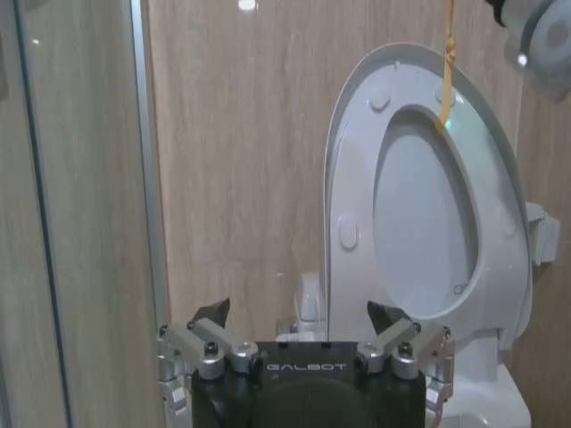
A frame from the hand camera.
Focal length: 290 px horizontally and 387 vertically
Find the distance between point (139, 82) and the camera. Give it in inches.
28.3 inches
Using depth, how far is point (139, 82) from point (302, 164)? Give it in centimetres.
44.8 centimetres
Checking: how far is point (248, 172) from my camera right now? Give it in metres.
0.812 metres
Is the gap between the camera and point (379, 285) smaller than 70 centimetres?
yes
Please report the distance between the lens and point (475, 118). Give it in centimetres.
55.1 centimetres
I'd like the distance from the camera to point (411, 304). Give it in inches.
22.2 inches
